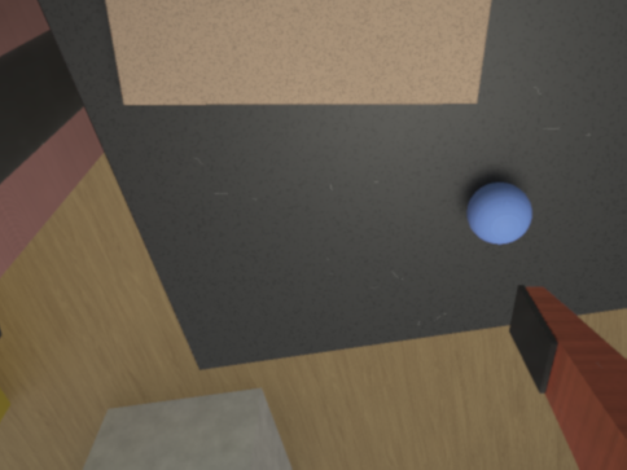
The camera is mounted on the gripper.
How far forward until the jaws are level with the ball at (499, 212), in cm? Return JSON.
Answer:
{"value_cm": 25.2}
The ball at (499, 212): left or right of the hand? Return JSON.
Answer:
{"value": "right"}
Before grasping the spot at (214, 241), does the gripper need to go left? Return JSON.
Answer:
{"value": true}
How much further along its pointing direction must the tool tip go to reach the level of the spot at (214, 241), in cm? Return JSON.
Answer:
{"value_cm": 30.3}
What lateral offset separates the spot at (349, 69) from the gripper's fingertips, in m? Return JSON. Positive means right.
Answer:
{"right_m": 0.040}
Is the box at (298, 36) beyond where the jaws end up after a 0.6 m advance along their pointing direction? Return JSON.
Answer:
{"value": false}
